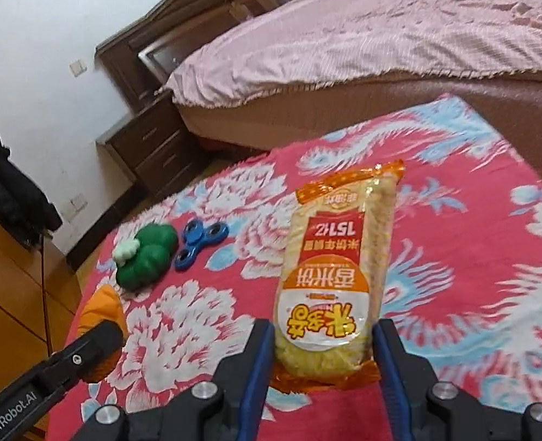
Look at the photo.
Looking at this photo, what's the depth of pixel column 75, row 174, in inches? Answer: The camera is 69.3in from pixel column 75, row 174.
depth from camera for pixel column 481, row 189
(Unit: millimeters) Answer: 240mm, roughly.
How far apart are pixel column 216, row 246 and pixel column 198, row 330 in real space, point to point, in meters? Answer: Roughly 0.101m in a straight line.
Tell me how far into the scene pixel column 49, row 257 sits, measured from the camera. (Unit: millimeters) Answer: Roughly 1479mm.
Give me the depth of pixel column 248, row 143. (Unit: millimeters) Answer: I'd estimate 1437mm.
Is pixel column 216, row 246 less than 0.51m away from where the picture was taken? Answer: yes
